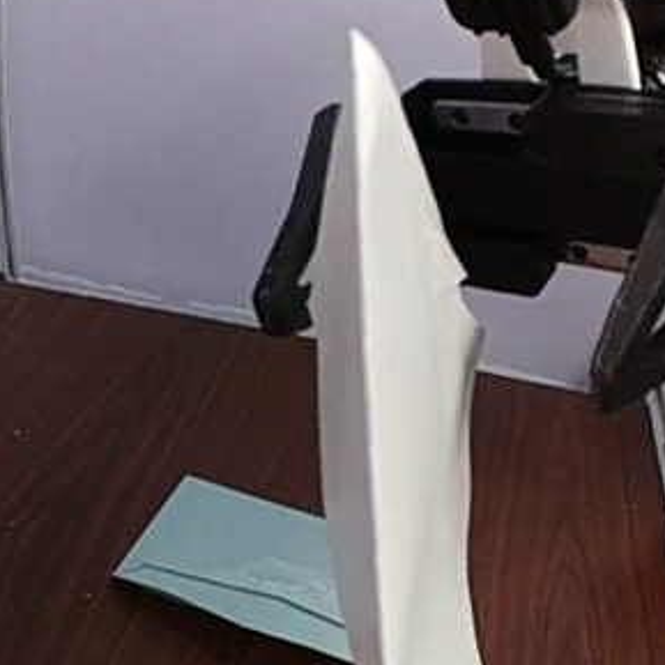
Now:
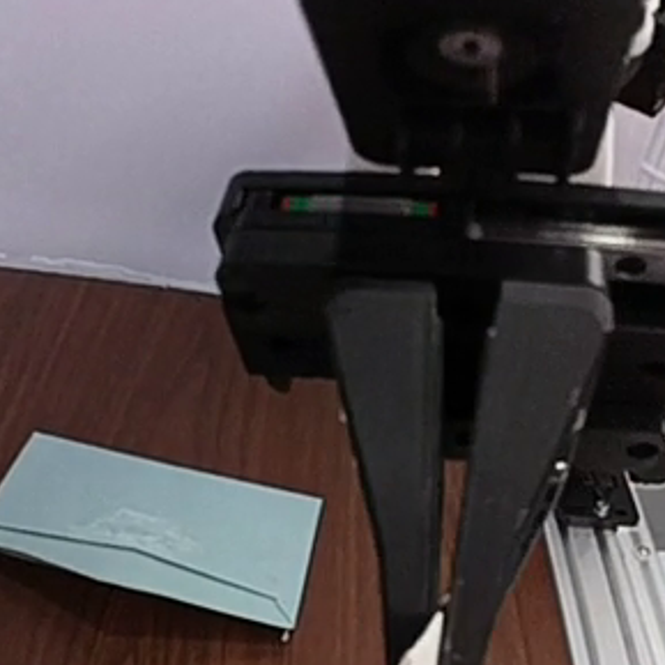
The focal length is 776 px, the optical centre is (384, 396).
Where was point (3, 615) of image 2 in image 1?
[144, 651]
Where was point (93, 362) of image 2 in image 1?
[247, 410]
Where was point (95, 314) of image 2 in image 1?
[251, 362]
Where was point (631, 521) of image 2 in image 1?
out of view
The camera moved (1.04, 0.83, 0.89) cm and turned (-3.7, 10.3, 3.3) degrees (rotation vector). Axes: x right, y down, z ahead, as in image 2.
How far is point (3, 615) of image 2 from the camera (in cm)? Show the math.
In image 1: (144, 651)
Lens distortion: too large to triangulate
Estimated depth: about 41.2 cm
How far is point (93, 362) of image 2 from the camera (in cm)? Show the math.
In image 1: (247, 410)
Lens distortion: too large to triangulate
Estimated depth: about 60.8 cm
